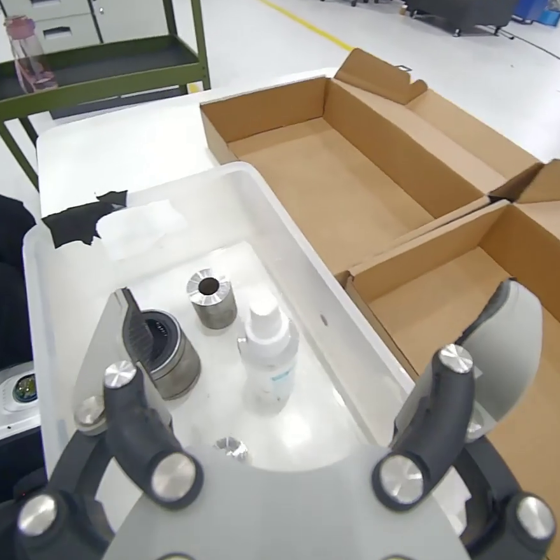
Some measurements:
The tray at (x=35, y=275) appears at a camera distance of 214mm.
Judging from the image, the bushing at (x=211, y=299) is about 60mm long.
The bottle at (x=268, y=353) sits 177mm from the camera.
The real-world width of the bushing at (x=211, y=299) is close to 36mm.
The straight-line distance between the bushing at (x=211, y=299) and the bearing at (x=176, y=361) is 58mm.
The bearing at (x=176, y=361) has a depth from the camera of 217mm.
